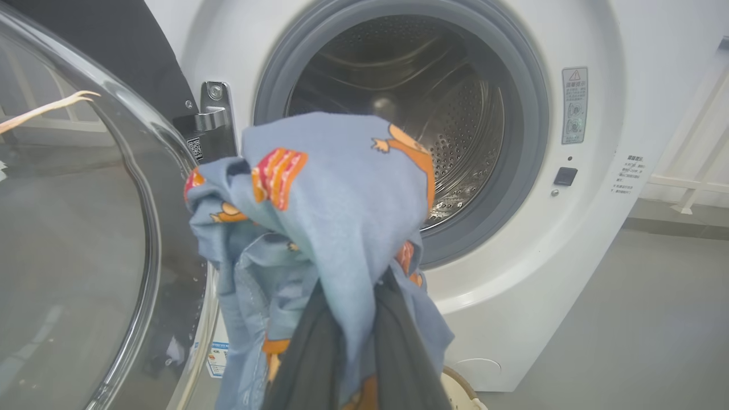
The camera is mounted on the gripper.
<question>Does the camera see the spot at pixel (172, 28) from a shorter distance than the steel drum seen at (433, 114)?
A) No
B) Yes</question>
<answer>B)</answer>
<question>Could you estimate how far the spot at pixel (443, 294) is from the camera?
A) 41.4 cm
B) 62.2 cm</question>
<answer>A)</answer>
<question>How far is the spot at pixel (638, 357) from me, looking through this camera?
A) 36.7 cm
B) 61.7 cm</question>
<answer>B)</answer>
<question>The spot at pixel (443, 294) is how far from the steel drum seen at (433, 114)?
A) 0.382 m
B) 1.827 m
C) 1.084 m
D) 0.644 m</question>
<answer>A)</answer>
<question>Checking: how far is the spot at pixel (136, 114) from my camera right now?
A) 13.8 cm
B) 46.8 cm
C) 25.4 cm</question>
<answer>A)</answer>
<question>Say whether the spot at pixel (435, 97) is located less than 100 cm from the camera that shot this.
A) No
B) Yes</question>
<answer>B)</answer>
